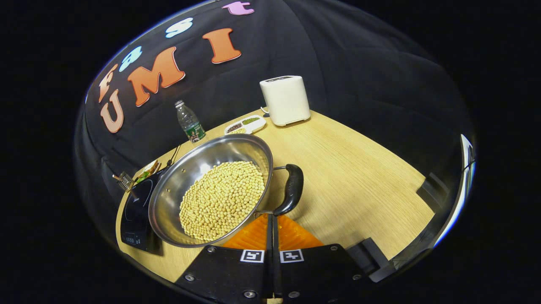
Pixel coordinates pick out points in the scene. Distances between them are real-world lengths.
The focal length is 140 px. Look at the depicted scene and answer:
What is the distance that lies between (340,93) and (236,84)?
595 mm

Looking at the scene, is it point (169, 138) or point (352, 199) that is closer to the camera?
point (352, 199)

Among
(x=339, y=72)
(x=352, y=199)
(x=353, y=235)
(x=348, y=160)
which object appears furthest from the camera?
(x=339, y=72)

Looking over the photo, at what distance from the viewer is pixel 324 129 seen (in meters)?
0.337

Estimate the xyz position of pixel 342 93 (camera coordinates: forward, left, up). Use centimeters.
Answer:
(62.5, -41.5, 40.9)

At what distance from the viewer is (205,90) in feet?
1.886

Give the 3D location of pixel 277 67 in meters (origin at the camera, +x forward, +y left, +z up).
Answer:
(0.608, -0.035, 0.557)

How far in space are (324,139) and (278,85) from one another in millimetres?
200

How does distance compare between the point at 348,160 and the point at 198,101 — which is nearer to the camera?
the point at 348,160

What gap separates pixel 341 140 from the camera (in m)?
0.282

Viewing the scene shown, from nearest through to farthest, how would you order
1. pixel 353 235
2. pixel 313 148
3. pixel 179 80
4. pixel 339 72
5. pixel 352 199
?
pixel 353 235
pixel 352 199
pixel 313 148
pixel 179 80
pixel 339 72

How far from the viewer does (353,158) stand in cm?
22.9

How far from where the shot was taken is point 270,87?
32.3 cm

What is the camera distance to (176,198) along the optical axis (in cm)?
23.8

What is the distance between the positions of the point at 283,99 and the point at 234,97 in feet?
1.412

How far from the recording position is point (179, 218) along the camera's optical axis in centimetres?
20.2

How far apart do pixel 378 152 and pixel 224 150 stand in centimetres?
34.6

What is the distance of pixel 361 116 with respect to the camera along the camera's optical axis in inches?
23.99

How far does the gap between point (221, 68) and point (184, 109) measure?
40.6 centimetres

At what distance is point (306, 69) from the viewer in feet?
2.073

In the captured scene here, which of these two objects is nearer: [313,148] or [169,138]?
[313,148]

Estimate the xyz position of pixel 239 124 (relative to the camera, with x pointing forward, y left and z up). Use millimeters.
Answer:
(526, 129, 142)

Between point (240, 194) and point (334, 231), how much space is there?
0.166 m
